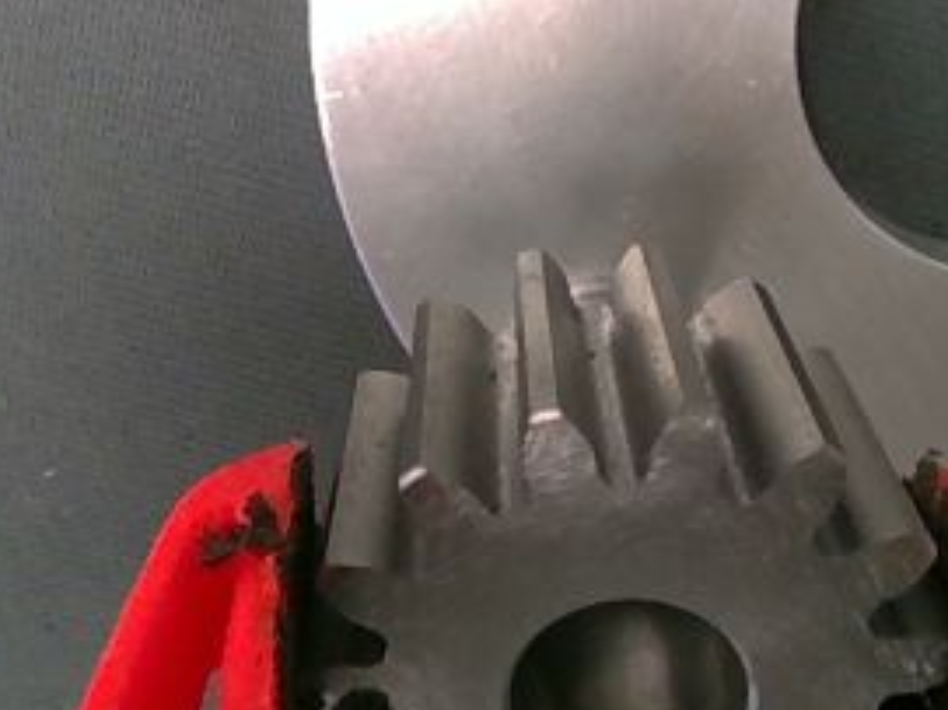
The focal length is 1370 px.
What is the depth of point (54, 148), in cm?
13.4
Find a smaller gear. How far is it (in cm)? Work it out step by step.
Location: (620, 676)
Endpoints: (330, 598), (925, 598)
Span in pixels = 925 - 330 = 595 px
True span ≈ 3.6 cm
Distance from the camera = focal length · true span / span in pixels = 1370 · 3.6 / 595 = 8.3 cm
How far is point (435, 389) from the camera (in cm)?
8.6
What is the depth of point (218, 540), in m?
0.081
